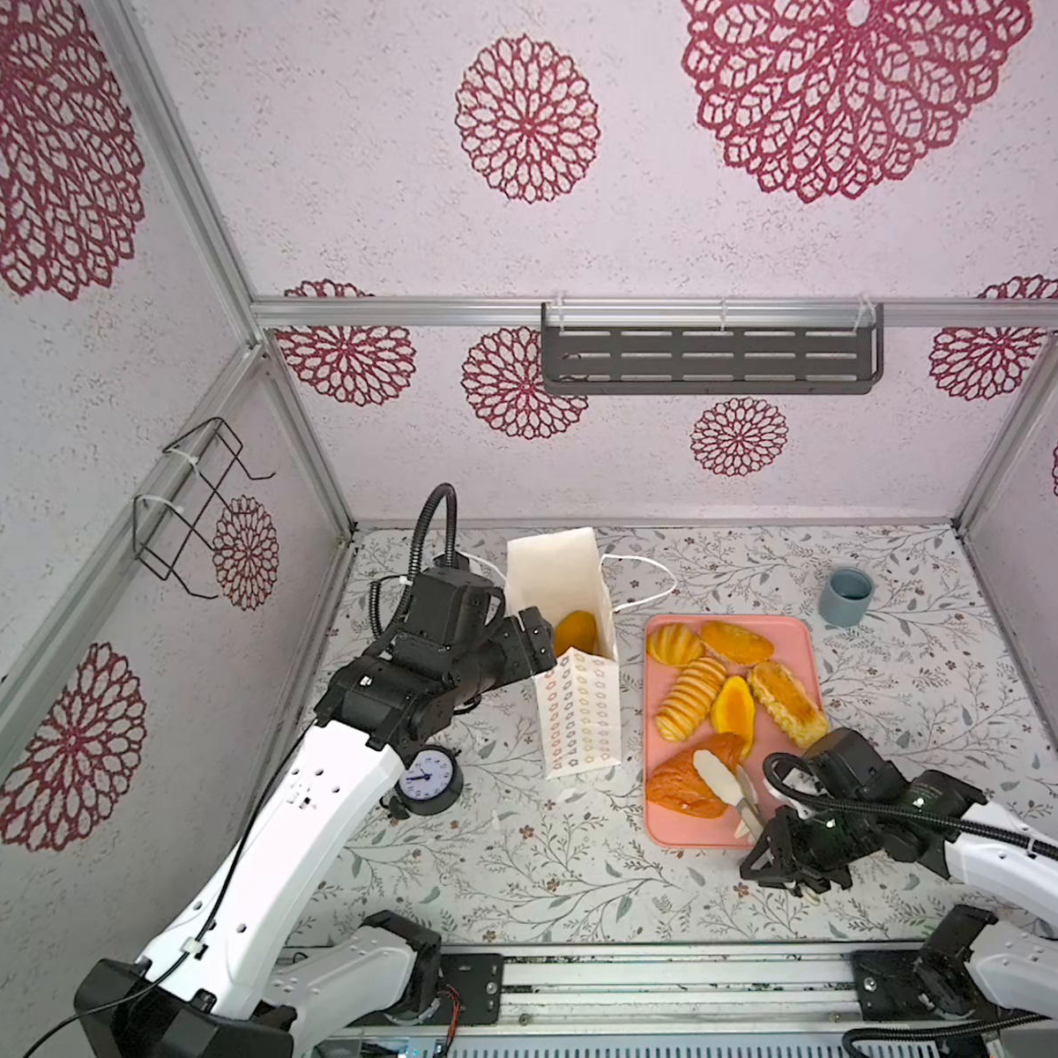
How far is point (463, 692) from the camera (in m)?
0.579
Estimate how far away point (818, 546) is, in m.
1.211
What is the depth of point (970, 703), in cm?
100.0
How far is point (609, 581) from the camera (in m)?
1.159
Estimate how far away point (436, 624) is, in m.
0.538
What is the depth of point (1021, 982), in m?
0.592
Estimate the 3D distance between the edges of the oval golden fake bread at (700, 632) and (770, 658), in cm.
11.3
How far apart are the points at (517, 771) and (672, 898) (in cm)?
26.9
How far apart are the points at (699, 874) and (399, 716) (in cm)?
52.3
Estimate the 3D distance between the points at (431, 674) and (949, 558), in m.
1.000
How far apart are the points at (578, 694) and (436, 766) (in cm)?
25.7
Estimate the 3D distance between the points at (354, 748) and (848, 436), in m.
0.971
